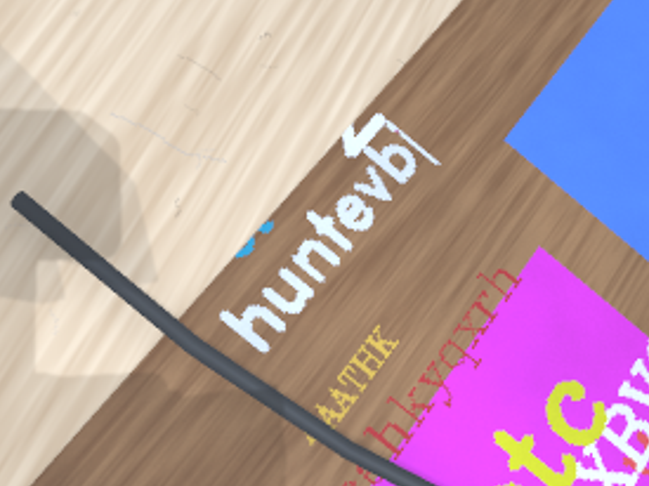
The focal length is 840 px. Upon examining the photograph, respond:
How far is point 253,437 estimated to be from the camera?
0.665ft

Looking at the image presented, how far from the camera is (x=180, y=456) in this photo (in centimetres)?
19.6

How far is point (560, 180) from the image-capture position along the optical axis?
26.1 centimetres

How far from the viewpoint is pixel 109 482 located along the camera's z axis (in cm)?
18.9

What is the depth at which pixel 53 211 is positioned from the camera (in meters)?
0.21

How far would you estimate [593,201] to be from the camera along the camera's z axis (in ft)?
0.86

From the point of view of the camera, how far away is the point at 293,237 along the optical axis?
22.8cm
